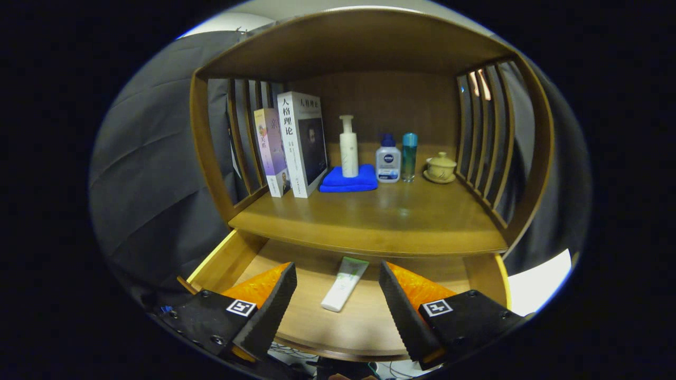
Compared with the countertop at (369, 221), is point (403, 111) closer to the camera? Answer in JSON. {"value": false}
